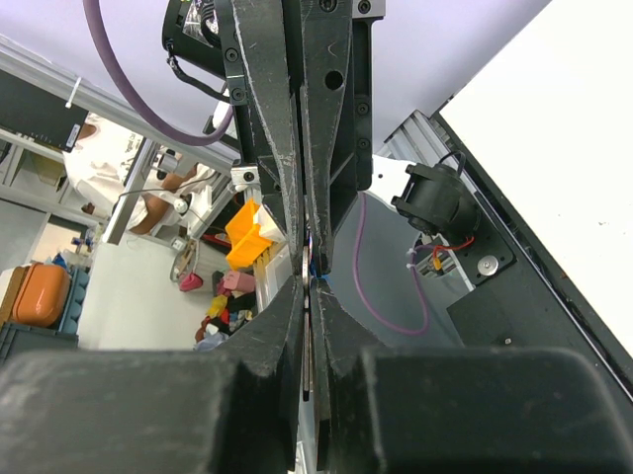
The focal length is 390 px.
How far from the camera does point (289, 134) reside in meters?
0.160

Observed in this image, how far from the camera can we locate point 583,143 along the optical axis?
504 millimetres

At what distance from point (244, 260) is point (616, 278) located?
2.703 feet

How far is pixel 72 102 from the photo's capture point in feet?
1.980

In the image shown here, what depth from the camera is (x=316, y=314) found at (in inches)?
4.10

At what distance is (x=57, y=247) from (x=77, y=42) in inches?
98.12

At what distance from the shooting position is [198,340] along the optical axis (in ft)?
8.219

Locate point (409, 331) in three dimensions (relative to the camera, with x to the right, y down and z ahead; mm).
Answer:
(150, 151, 611)

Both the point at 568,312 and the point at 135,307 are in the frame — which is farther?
the point at 135,307

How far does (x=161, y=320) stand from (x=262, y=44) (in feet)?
8.475

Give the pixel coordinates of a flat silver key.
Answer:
[307,327]

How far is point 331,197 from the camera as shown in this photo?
0.633 feet

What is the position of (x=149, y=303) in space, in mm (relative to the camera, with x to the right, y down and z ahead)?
(-1067, 442, 2514)

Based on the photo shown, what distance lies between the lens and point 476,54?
71.7 centimetres

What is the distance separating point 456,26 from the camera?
0.674 meters

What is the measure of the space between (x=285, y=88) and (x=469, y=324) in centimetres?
47.4

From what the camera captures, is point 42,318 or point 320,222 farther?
point 42,318

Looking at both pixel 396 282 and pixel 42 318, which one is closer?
pixel 396 282
